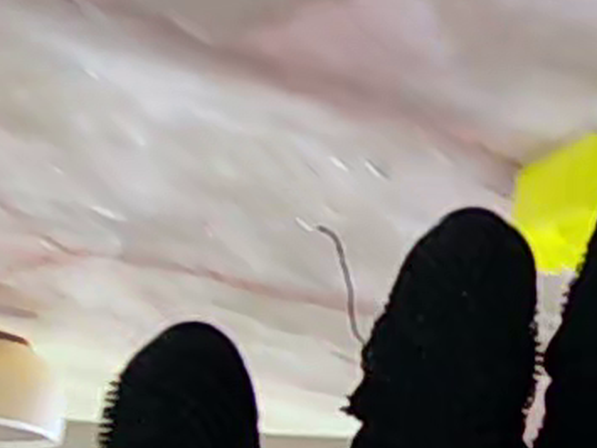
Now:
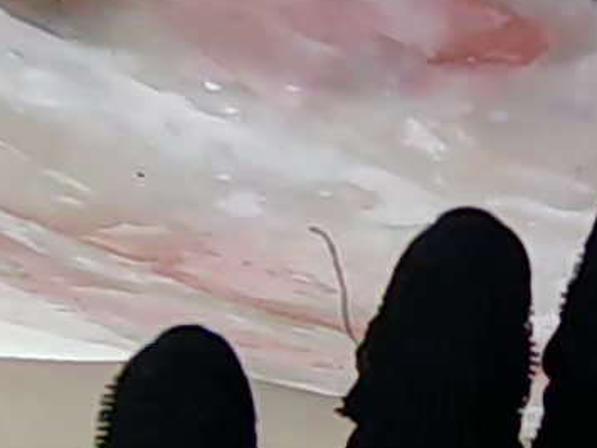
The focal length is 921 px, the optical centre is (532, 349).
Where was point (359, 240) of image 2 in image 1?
out of view
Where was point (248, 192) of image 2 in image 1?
out of view
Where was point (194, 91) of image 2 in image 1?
out of view
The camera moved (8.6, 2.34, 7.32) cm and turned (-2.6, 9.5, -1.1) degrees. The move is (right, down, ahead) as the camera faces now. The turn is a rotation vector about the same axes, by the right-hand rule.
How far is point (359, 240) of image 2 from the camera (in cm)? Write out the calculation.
Same point in image 1: out of view, so can't triangulate
Estimated depth ~ 27.0 cm
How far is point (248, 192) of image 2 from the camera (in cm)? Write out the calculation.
Same point in image 1: out of view, so can't triangulate
Estimated depth ~ 24.8 cm
